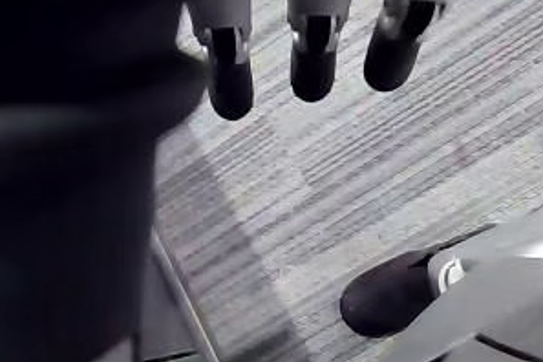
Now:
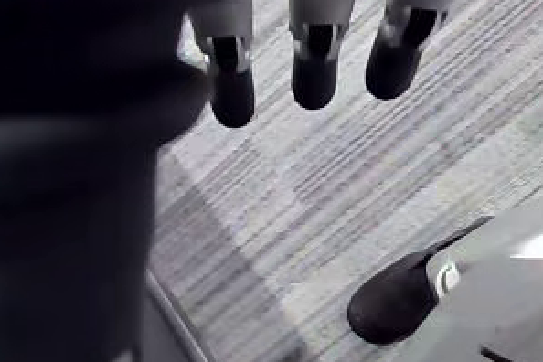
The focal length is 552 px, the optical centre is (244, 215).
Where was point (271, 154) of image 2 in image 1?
[285, 134]
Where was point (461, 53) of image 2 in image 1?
[489, 58]
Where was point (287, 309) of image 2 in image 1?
[281, 291]
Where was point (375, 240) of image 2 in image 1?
[377, 233]
